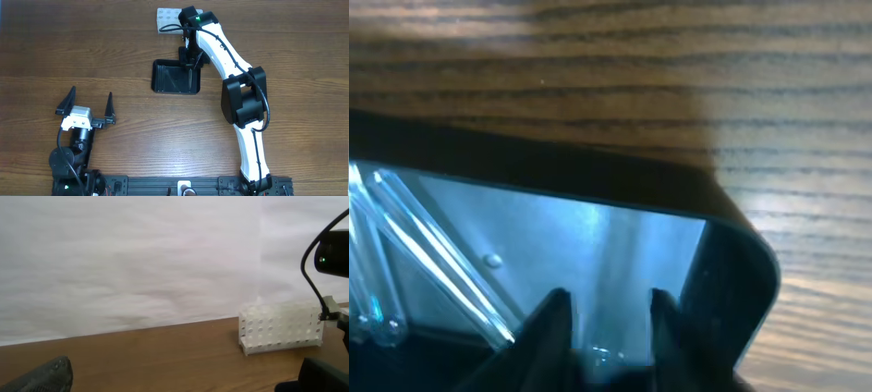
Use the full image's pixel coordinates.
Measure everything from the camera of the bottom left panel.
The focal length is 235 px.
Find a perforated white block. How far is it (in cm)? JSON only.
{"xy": [281, 327], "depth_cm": 51.0}
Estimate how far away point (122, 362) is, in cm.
52.9
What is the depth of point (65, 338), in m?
0.648
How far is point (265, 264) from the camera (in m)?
0.650
